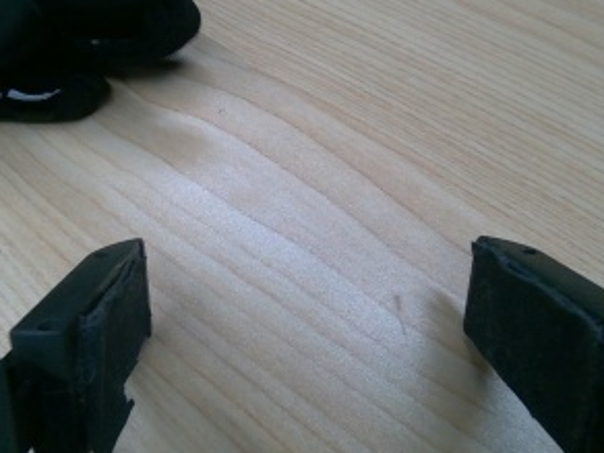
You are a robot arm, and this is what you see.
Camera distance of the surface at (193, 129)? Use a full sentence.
The surface at (193, 129) lies at roughly 0.132 metres from the camera.

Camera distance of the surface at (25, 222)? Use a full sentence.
The surface at (25, 222) lies at roughly 0.112 metres from the camera.

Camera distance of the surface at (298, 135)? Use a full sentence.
The surface at (298, 135) lies at roughly 0.134 metres from the camera.

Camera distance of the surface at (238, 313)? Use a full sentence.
The surface at (238, 313) lies at roughly 0.105 metres from the camera.

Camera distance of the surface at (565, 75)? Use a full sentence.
The surface at (565, 75) lies at roughly 0.155 metres from the camera.

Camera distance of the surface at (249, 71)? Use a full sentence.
The surface at (249, 71) lies at roughly 0.146 metres from the camera.

